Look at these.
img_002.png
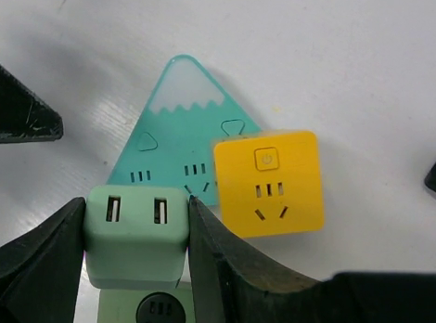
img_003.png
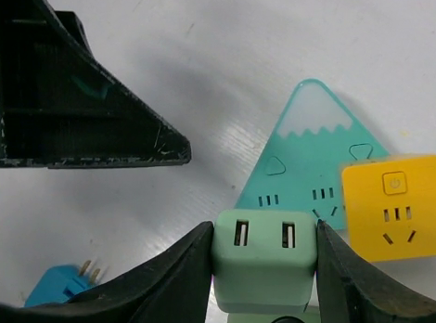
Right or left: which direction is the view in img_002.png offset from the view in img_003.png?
Right

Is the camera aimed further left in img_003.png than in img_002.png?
Yes

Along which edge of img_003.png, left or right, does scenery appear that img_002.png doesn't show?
Left

